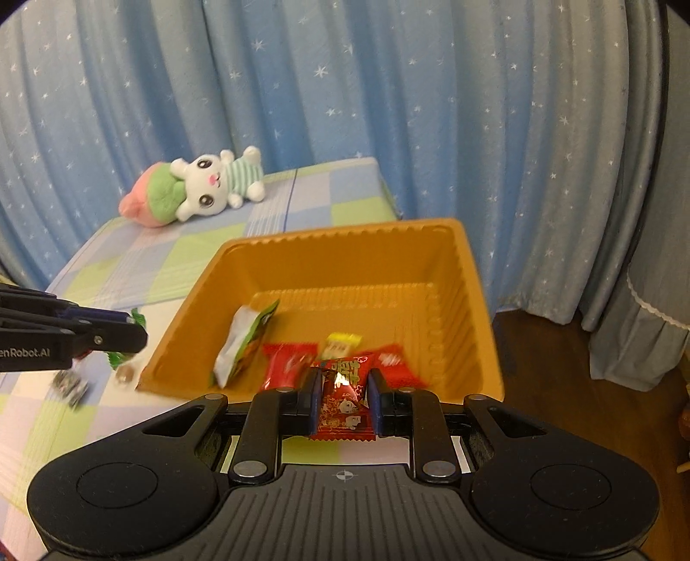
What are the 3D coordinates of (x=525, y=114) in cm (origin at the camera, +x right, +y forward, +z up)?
(49.2, 66.6, 49.9)

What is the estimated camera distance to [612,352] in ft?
2.78

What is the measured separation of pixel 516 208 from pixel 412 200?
1.173 feet

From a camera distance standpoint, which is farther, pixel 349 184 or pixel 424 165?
pixel 424 165

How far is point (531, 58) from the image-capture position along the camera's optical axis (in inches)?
21.53

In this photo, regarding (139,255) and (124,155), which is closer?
(139,255)

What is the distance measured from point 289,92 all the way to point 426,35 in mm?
365

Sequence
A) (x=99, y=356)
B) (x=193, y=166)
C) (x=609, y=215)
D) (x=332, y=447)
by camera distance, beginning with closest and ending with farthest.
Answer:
(x=332, y=447)
(x=99, y=356)
(x=193, y=166)
(x=609, y=215)

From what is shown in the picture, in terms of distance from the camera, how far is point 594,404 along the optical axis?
2.787 ft

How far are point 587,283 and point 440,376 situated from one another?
45.35 inches

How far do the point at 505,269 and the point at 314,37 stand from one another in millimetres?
972

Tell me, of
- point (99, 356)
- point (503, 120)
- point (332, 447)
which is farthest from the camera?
point (503, 120)

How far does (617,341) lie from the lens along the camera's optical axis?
81.9 cm

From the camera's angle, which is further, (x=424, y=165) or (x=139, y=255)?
(x=424, y=165)

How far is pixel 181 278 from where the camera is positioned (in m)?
0.44

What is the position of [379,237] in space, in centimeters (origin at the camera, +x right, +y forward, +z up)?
(3.7, 32.7, 6.3)

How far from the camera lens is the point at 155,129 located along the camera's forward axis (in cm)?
68.3

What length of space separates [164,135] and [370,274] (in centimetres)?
77.2

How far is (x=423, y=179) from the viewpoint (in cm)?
83.2

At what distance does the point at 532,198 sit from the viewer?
0.88 meters

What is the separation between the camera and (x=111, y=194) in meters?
0.76

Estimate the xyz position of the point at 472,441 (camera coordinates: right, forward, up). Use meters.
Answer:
(0.035, 0.076, -0.038)

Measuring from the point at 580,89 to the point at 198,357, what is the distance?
42.96 inches
